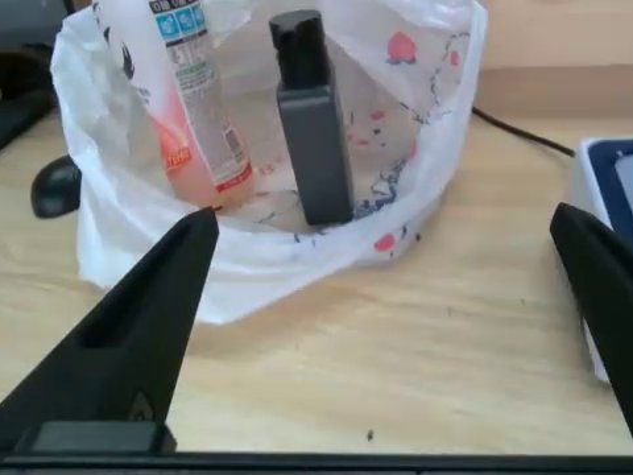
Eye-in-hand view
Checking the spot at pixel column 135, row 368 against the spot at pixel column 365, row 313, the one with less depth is the spot at pixel column 135, row 368.
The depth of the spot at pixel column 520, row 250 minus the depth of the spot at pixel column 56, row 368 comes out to 204 millimeters.
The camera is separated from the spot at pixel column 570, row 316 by 236 millimeters.
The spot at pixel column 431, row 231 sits 308 millimeters from the camera.
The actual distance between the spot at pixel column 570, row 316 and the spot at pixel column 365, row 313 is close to 118 millimeters.
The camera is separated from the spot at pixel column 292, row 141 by 288 millimeters.
